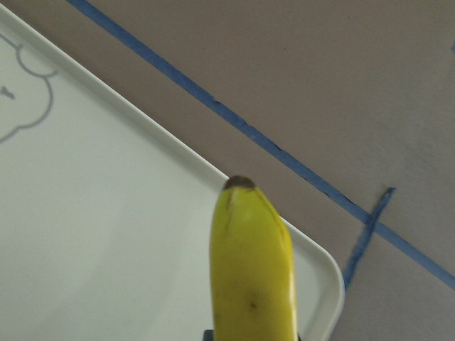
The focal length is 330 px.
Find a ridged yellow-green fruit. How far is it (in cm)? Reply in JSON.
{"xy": [252, 261], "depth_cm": 11.3}
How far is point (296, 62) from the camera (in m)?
0.287
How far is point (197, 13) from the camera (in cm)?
27.1
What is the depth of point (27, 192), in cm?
22.1
